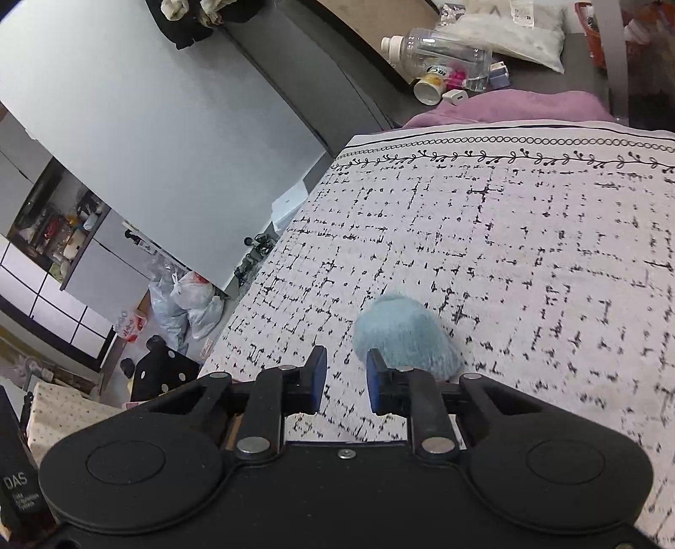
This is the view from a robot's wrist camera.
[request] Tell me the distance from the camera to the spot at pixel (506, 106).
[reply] 40.7 centimetres.
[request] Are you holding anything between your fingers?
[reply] No, nothing
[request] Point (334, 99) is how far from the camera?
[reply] Around 122.2 centimetres.
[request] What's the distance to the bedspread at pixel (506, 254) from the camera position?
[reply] Roughly 28.2 centimetres.
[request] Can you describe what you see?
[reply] A fluffy light blue object lies on a white cloth with a dark broken-line pattern in front of my black gripper, with a room full of household items in the background.
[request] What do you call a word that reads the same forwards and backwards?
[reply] A palindrome
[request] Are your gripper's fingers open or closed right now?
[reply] Open
